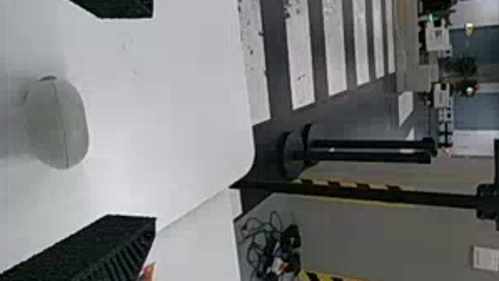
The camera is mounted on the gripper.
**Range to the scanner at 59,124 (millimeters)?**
237 mm

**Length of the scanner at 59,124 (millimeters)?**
66 mm

